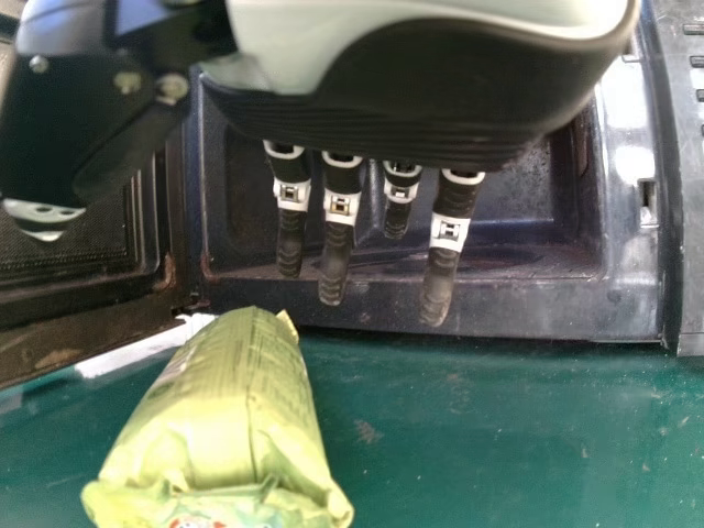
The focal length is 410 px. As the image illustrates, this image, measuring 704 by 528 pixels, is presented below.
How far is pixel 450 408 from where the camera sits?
17.6cm

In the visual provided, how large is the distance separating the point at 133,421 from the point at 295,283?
0.681ft

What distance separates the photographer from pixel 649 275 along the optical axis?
19.6cm

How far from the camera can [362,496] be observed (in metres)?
0.117

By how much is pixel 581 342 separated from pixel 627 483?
148 mm

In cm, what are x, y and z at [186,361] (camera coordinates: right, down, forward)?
(-5.9, 3.1, 11.4)

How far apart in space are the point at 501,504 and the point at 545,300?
0.449ft

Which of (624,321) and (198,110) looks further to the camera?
(198,110)

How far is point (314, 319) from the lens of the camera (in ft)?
0.939

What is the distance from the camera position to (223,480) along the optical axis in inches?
3.16

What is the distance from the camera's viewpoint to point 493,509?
10.5cm

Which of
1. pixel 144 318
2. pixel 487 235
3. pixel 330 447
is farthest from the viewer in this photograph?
pixel 487 235

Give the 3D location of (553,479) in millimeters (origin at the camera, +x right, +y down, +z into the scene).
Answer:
(56, 72, 116)

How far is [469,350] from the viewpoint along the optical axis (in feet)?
0.829

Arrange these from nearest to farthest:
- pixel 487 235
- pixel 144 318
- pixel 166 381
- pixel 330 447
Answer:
pixel 166 381 → pixel 330 447 → pixel 144 318 → pixel 487 235

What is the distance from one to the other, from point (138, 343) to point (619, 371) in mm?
318

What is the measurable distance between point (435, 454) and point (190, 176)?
0.929 feet

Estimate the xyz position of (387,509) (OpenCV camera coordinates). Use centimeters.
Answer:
(0.1, 7.6, 11.0)

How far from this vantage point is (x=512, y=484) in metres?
0.116

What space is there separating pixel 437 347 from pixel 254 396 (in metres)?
0.190

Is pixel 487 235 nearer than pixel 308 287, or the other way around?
pixel 308 287

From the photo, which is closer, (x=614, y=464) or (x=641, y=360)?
(x=614, y=464)

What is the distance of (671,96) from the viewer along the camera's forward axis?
0.160 m
